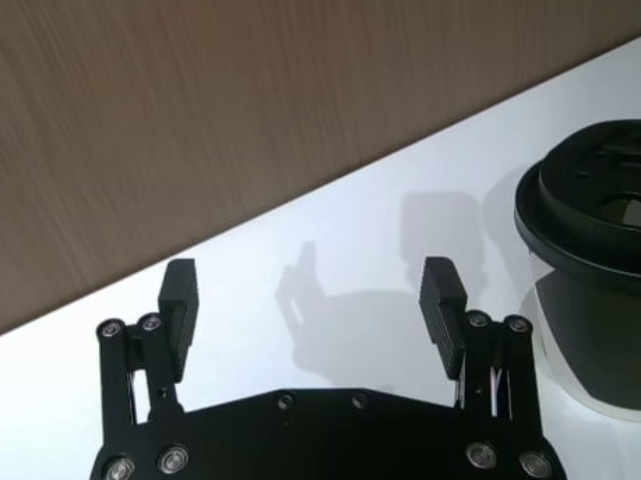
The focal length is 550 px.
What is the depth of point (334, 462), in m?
0.109
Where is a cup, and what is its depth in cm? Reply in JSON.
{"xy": [629, 210], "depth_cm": 19.4}
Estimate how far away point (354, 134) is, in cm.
44.4
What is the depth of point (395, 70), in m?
0.439
